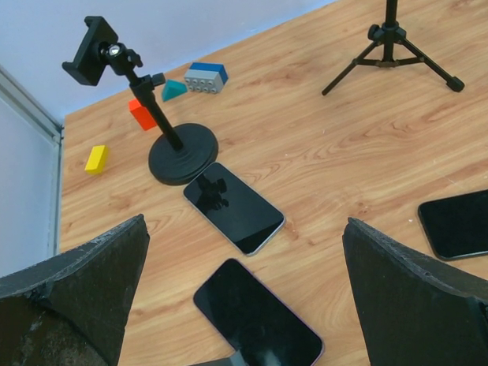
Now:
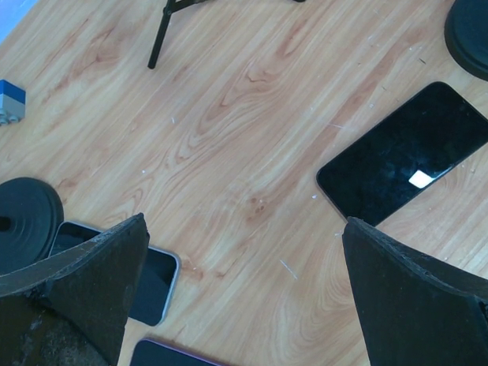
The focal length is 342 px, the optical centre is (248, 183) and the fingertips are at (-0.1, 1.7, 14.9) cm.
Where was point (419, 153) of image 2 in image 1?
out of view
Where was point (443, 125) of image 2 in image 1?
out of view
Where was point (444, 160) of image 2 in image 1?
out of view
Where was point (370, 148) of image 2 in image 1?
[472, 204]
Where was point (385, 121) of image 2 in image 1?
out of view
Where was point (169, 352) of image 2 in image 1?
[248, 276]
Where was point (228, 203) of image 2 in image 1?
[339, 198]
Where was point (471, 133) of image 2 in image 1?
out of view
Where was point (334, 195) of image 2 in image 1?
[428, 224]
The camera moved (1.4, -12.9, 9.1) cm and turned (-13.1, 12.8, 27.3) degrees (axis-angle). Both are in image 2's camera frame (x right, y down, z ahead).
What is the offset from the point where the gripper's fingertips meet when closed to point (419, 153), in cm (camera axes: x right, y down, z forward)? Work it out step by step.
Same point in image 1: out of view, so can't triangulate
Depth by eye ≈ 30.2 cm
Right of the camera ≈ 15.3 cm
Down from the camera ≈ -2.7 cm
From the fingertips = (right, down, depth) - fingertips = (15.3, -2.7, 30.2) - (-0.1, 1.7, 14.9) = (15.4, -4.4, 15.3) cm
Between the fingers? no
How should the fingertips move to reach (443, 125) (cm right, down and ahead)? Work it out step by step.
Same point in image 1: out of view, so can't triangulate
Depth by eye ≈ 30.1 cm
Right of the camera ≈ 17.4 cm
Down from the camera ≈ -5.2 cm
From the fingertips = (right, down, depth) - fingertips = (17.4, -5.2, 30.1) - (-0.1, 1.7, 14.9) = (17.5, -6.9, 15.2) cm
Between the fingers? no
